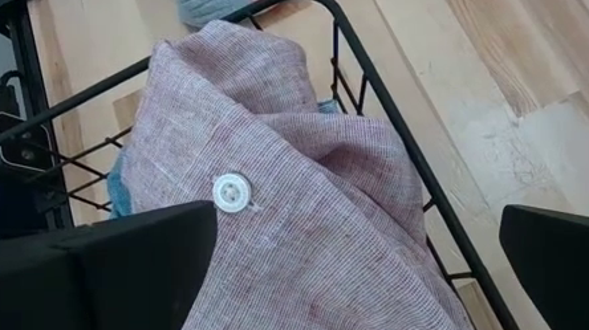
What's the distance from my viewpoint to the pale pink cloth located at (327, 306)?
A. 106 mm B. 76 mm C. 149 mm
C. 149 mm
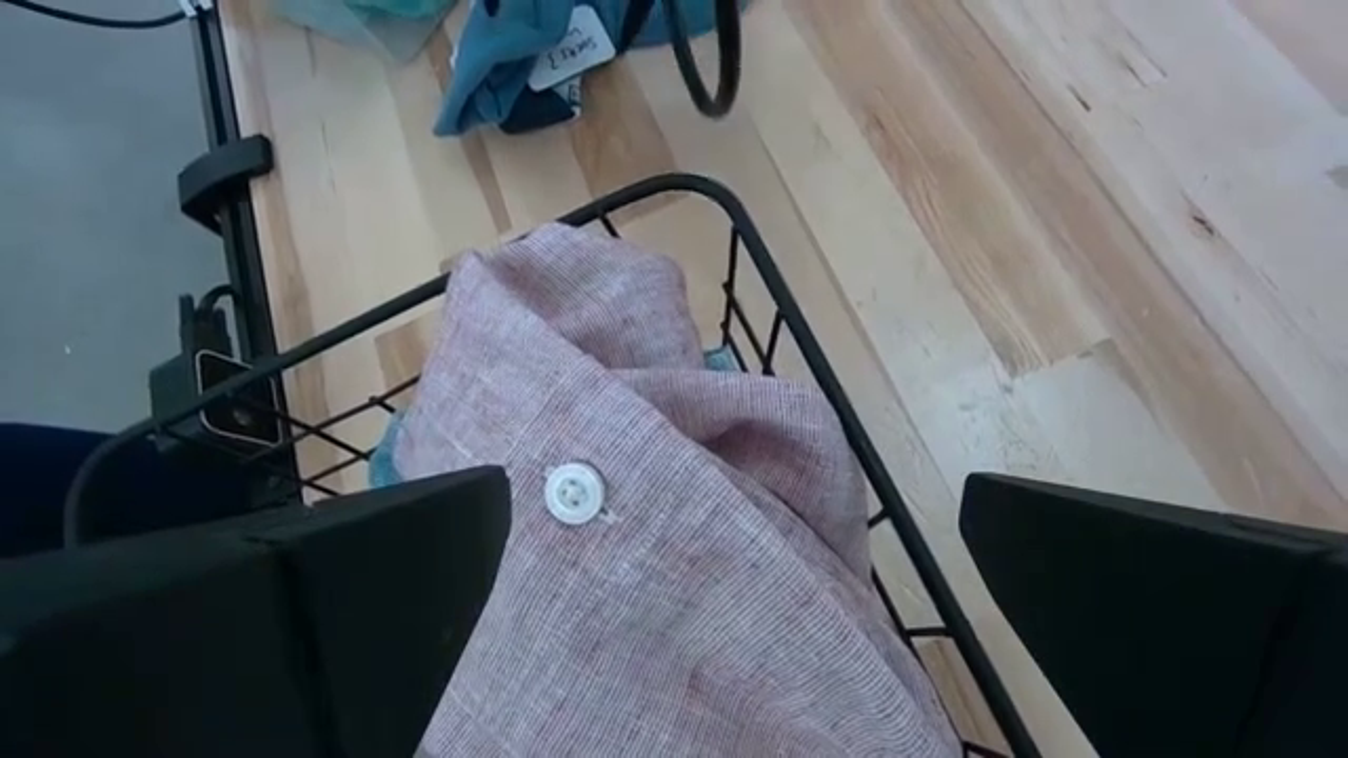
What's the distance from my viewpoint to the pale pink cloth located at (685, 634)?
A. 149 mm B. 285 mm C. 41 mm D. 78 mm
A. 149 mm
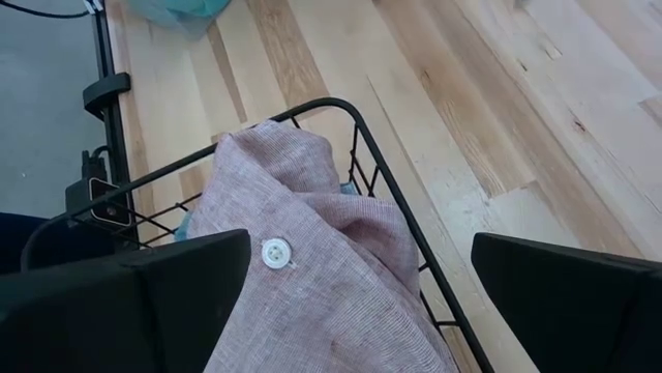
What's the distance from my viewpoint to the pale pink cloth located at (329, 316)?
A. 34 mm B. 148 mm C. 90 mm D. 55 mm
B. 148 mm
